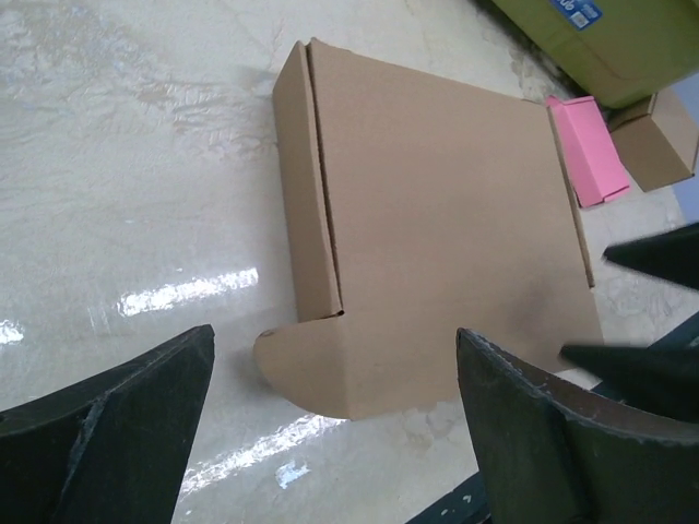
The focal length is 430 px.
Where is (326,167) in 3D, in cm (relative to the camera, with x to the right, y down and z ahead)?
(-1.9, -6.0, 26.0)

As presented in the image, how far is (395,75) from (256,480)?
0.29 metres

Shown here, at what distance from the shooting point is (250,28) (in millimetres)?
333

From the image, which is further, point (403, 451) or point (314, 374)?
point (403, 451)

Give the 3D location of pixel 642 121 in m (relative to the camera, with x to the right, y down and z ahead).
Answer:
(0.366, -0.184, 0.539)

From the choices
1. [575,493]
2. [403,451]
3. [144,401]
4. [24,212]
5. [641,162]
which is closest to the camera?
[575,493]

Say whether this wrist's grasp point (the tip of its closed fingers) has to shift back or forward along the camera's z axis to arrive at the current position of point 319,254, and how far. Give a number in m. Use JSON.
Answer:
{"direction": "forward", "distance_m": 0.108}

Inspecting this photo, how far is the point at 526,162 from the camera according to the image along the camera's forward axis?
1.201ft

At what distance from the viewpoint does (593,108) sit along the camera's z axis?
0.53 meters

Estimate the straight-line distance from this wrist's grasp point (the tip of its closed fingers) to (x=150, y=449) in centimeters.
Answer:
6.5

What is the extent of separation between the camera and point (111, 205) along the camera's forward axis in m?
0.25

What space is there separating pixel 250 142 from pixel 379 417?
222 millimetres

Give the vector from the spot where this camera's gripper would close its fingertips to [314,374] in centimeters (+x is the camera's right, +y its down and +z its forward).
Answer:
(-1.6, 3.7, 9.1)

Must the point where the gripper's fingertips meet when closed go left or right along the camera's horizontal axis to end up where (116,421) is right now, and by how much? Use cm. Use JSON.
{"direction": "left", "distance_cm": 4.2}

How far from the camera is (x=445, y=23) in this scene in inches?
18.12

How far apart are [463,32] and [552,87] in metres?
0.15

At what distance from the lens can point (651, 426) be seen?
6.7cm

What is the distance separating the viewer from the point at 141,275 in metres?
0.25

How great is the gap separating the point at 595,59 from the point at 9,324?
1.979 ft

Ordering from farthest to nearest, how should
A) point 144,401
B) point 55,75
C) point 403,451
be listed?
point 403,451
point 55,75
point 144,401

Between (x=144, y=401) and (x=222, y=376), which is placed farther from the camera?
(x=222, y=376)

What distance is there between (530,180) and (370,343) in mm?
217

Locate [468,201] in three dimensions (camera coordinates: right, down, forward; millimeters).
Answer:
(83, -48, 317)

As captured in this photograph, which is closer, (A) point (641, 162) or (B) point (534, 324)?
(B) point (534, 324)

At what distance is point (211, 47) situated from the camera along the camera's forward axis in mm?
312

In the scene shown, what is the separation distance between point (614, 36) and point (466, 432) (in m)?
0.45

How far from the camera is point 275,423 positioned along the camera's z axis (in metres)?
0.27
